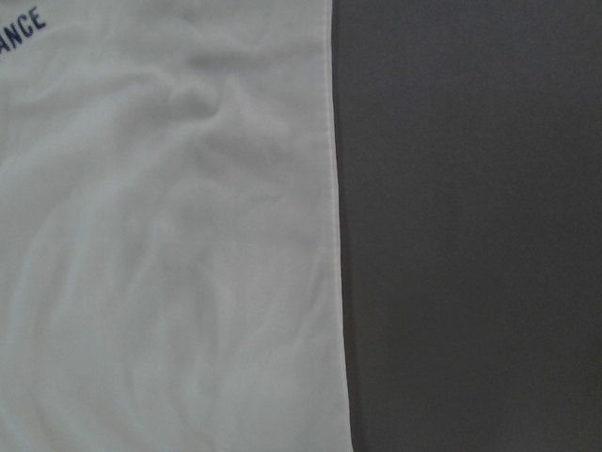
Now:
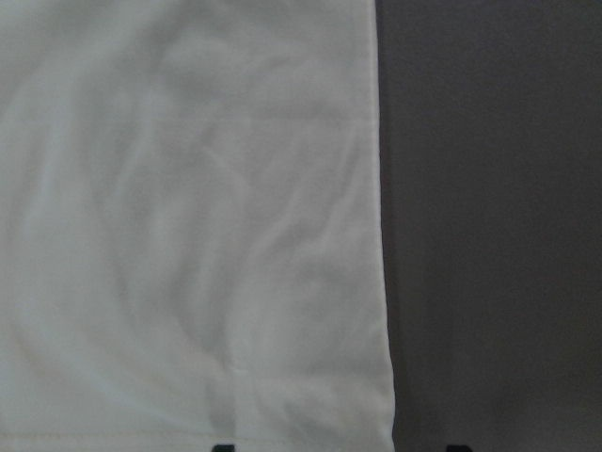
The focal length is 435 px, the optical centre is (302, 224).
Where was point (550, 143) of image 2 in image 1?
[481, 271]
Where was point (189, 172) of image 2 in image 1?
[186, 284]
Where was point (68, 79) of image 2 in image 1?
[91, 206]
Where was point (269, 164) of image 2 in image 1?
[251, 280]
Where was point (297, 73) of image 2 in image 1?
[274, 208]
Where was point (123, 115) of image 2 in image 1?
[134, 236]
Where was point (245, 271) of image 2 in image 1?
[231, 368]
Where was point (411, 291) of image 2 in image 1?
[369, 389]
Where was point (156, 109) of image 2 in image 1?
[161, 233]
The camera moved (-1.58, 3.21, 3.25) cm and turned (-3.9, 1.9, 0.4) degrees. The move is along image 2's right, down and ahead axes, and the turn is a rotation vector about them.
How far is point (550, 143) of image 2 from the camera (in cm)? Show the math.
Same point in image 1: (481, 271)
Lens distortion: small
Corrected for the turn = (481, 271) rotated by (3.9, -1.9, -0.4) degrees = (464, 240)
Parallax in y = 240 − 143 = 97 px
Pixels from centre = 240 − 224 = 16 px
Depth = (focal length × move down − pixels from centre × move ahead) / parallax = (435 × 3.21 − 16 × 3.25) / 97 = (1396.35 − 52) / 97 = 1344.35 / 97 = 13.9 cm
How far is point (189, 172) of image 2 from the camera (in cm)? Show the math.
Same point in image 1: (186, 284)
Lens distortion: small
Corrected for the turn = (186, 284) rotated by (3.9, -1.9, -0.4) degrees = (172, 255)
Parallax in y = 255 − 172 = 83 px
Pixels from centre = 255 − 224 = 31 px
Depth = (focal length × move down − pixels from centre × move ahead) / parallax = (435 × 3.21 − 31 × 3.25) / 83 = (1396.35 − 100.75) / 83 = 1295.6 / 83 = 15.6 cm
